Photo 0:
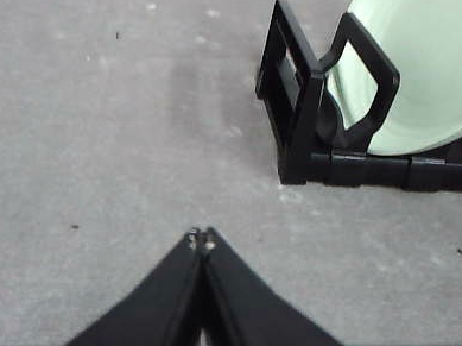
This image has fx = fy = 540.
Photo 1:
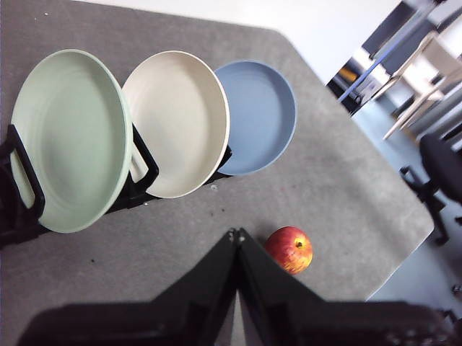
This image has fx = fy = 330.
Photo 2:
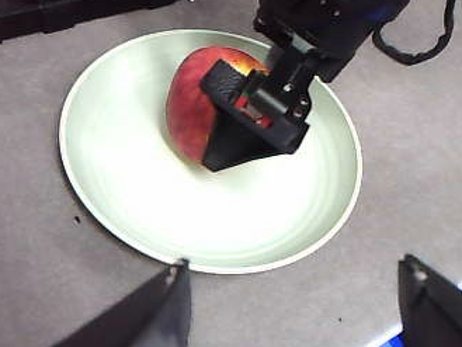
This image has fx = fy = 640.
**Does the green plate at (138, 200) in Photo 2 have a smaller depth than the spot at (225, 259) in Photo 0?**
No.

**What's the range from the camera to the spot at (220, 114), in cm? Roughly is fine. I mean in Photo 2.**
38 cm.

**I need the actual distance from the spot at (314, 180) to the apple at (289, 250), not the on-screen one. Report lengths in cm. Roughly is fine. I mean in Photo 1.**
26 cm.

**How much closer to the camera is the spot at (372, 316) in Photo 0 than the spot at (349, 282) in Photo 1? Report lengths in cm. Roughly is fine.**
33 cm.

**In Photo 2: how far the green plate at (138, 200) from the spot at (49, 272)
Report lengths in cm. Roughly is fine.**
7 cm.

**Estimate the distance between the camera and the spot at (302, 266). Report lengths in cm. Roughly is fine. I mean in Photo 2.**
41 cm.

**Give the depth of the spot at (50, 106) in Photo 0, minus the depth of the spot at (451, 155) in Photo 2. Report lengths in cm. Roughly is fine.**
-12 cm.

